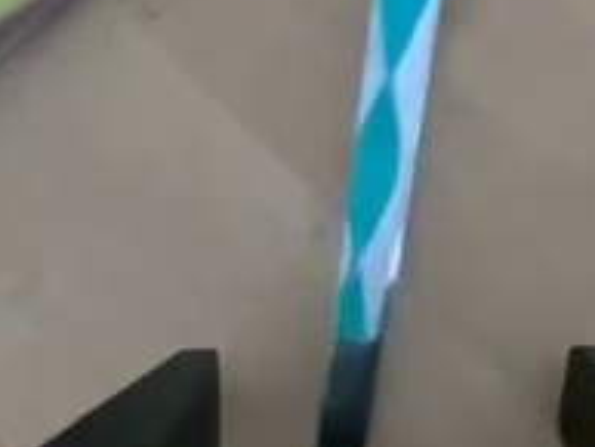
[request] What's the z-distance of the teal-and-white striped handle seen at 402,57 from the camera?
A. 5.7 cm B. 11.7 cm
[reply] B. 11.7 cm
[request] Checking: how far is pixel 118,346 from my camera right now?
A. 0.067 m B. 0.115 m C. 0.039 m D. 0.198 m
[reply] B. 0.115 m
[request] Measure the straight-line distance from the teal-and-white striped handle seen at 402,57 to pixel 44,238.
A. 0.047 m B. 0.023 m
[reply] A. 0.047 m
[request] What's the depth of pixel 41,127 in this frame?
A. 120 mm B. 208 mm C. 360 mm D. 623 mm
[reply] A. 120 mm
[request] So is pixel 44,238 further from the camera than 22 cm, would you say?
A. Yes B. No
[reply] B. No
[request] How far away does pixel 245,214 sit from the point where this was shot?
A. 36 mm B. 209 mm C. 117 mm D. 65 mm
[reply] C. 117 mm
